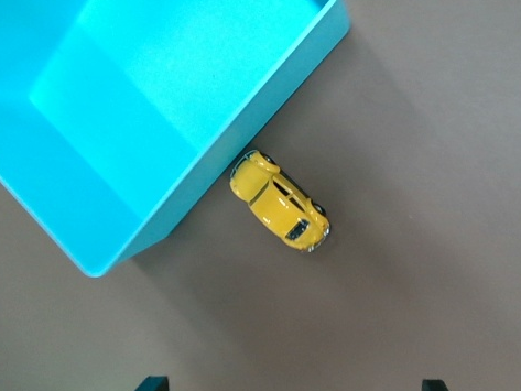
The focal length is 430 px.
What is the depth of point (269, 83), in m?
0.323
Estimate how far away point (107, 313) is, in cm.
51.3
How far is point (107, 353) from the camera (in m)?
0.525
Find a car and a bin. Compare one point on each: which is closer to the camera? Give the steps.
Car: pixel (281, 202), depth ≈ 39.3 cm
Bin: pixel (145, 89), depth ≈ 43.8 cm
Depths: 39.3 < 43.8
Closer to the camera: car
